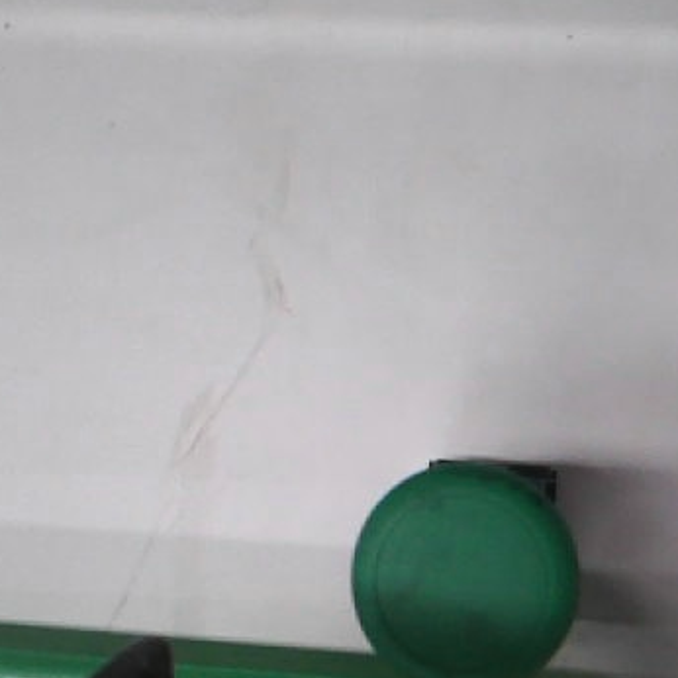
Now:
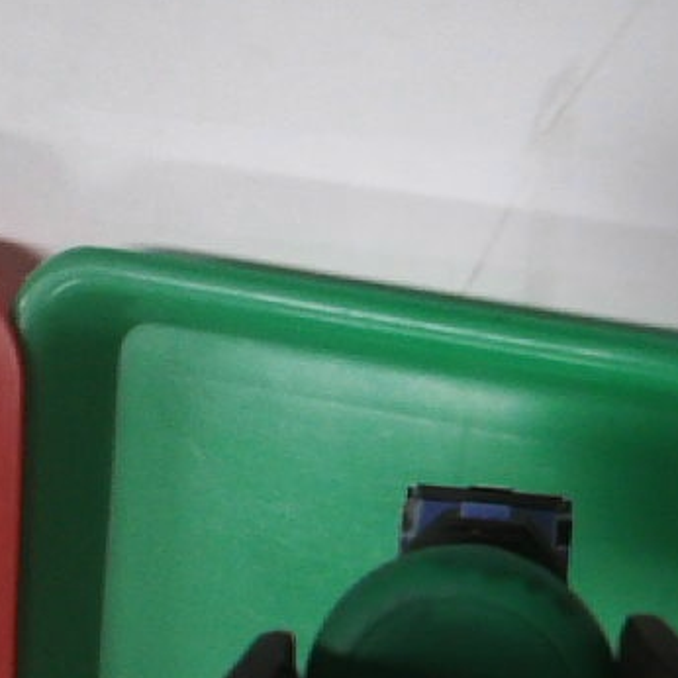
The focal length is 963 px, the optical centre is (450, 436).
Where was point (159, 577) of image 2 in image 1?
out of view
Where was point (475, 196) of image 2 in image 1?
[116, 525]
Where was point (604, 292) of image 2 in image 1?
[256, 616]
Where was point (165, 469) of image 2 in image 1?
out of view
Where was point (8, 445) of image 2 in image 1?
out of view
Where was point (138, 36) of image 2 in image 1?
out of view
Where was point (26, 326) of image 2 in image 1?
out of view
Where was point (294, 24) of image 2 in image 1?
out of view
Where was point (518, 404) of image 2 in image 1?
out of view
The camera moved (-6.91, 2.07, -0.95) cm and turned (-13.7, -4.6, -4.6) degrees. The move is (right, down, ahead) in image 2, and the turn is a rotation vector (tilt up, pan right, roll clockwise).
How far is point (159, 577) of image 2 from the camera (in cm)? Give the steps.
In image 1: out of view, so can't triangulate
Depth ≈ 29.2 cm
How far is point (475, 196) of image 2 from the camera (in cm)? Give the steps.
In image 1: (116, 525)
Lens distortion: small
Corrected for the turn = (116, 525) rotated by (13.7, 4.6, 4.6) degrees = (201, 270)
Shift in x = 201 - 475 = -274 px
Pixels from centre = 201 - 450 = -249 px
Depth = (focal length * move right - pixels from centre * move ahead) / shift = (963 * (-6.91) - (-249) * (-0.95)) / (-274) = (-6654.33 - 236.55) / (-274) = -6890.88 / (-274) = 25.1 cm
